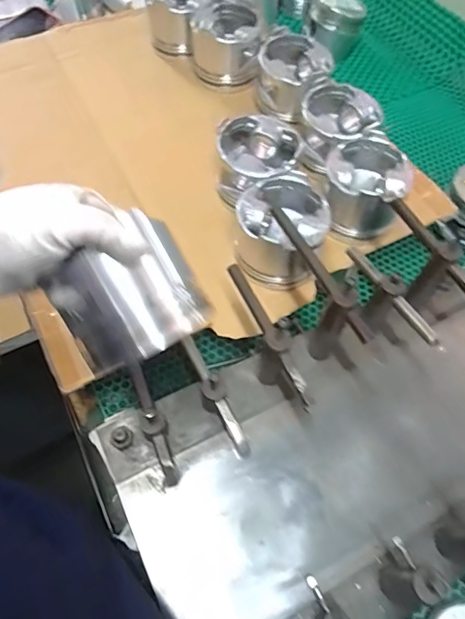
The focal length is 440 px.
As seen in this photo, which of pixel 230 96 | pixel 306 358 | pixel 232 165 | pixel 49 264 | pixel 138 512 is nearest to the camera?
pixel 49 264

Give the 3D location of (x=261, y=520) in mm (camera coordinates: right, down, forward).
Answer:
(24, 179, 374)

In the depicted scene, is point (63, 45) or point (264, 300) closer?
point (264, 300)

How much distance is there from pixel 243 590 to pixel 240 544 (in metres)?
0.032

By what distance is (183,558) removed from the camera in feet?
1.177

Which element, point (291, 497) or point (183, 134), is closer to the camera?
point (291, 497)

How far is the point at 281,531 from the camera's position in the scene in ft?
1.215

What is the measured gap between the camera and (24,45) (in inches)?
29.40

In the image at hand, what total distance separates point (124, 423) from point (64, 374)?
0.301 feet

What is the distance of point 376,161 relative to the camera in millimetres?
562

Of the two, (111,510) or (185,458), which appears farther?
(111,510)

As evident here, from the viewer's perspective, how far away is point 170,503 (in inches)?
14.92

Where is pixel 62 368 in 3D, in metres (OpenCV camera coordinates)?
(-0.176, 0.061, 0.461)

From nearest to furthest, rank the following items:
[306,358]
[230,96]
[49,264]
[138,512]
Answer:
[49,264] → [138,512] → [306,358] → [230,96]

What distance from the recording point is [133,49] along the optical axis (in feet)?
2.519

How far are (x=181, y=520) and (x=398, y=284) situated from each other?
0.921 feet

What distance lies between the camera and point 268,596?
0.345 meters

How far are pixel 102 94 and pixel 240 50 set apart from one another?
0.259 m

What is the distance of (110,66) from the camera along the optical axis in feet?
2.509

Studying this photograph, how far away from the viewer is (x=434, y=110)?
88.2 centimetres

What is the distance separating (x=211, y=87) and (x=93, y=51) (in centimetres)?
23.7

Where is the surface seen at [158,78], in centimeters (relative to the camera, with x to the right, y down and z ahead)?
(-12.6, -39.6, 75.7)

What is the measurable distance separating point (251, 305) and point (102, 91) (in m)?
0.567
